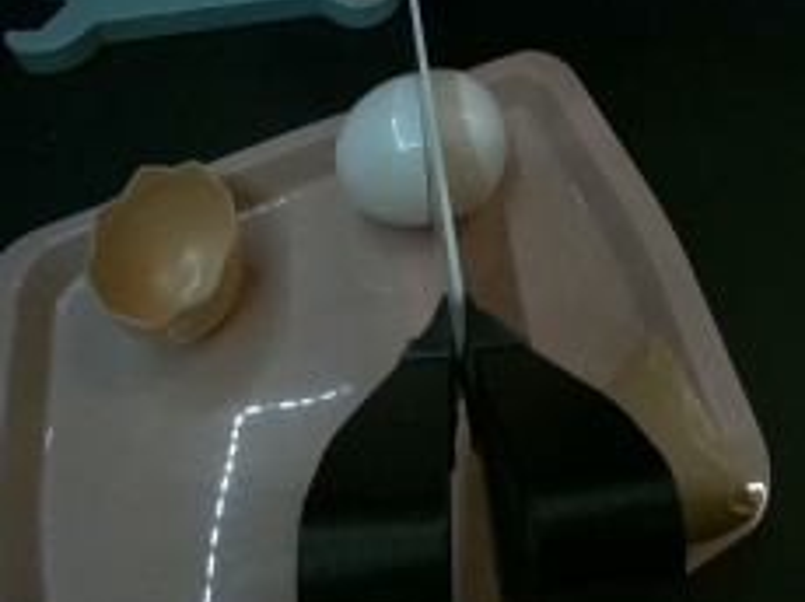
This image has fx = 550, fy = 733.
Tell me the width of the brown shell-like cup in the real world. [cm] About 4.2 centimetres
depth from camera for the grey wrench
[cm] About 21.0 centimetres
